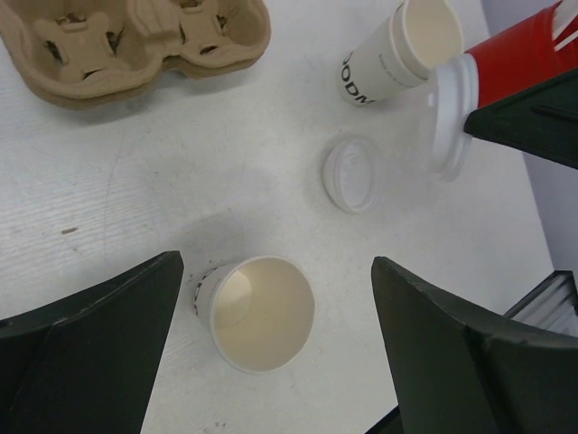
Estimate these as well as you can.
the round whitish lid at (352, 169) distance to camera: 17 in
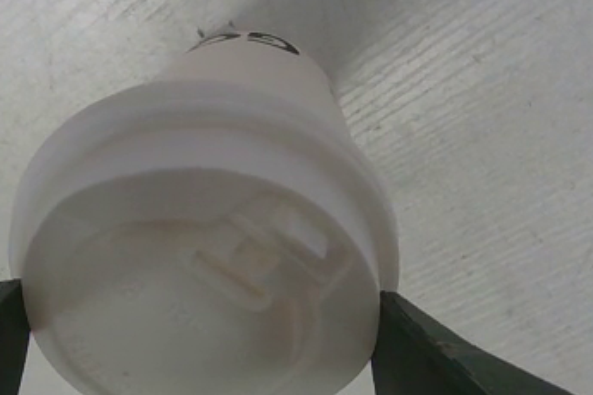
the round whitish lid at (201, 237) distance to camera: 5 in
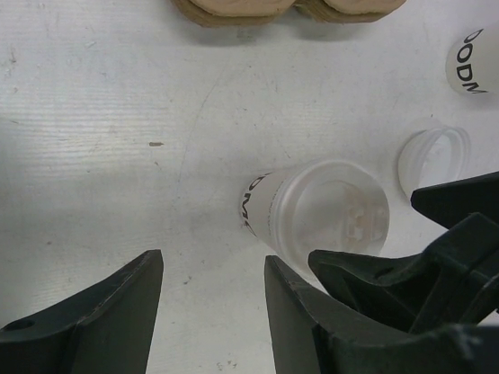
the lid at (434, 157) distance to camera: 15 in
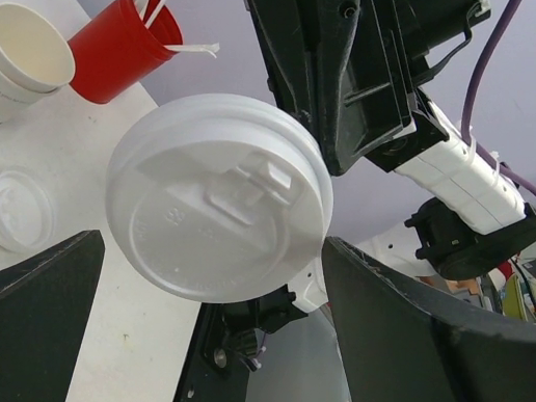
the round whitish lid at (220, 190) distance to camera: 5 in
